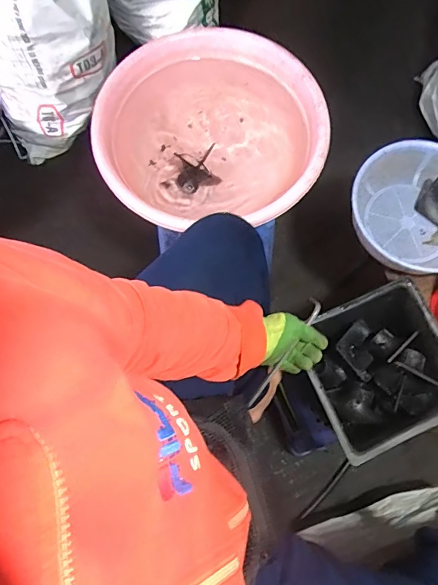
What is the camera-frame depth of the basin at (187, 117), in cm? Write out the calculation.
Opposite edges: (89, 129), (330, 129)
Actual size across the line of sight ≈ 46.8 cm
Size in pixels = 330 - 89 = 241 px
Focal length ≈ 420 px
Depth = focal length * actual size / size in pixels = 420 * 46.8 / 241 = 81.6 cm
